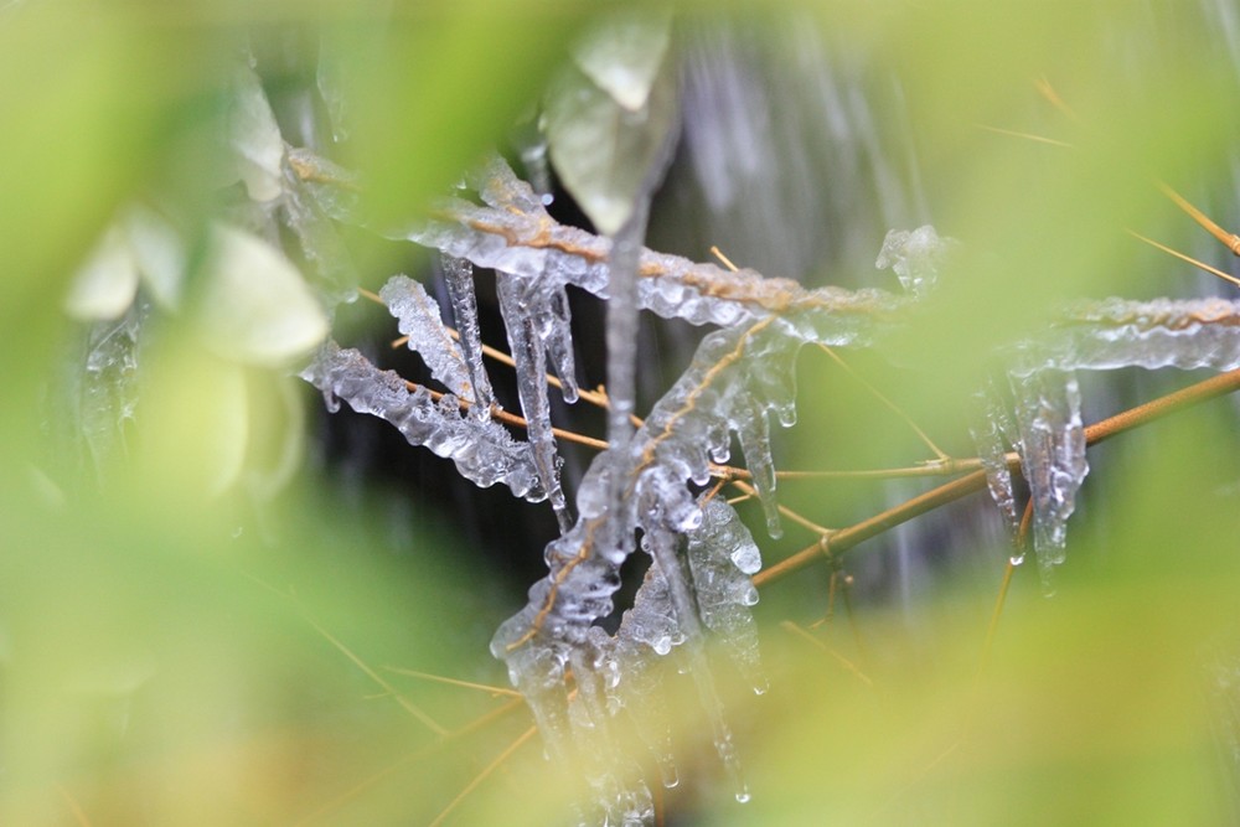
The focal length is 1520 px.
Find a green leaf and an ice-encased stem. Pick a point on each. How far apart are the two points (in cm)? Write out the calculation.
Green leaf: pixel (613, 119), depth ≈ 33.6 cm
Ice-encased stem: pixel (621, 360), depth ≈ 42.8 cm
Gap in the image plane ≈ 5.0 cm
Depth gap = 42.8 - 33.6 = 9.2 cm
Straight-line distance = sqrt(gap in the image plane^2 + depth gap^2) = sqrt(5.0^2 + 9.2^2) = 10.5 cm
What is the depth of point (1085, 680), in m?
0.625
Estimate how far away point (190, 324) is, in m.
0.347
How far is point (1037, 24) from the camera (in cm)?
34.2
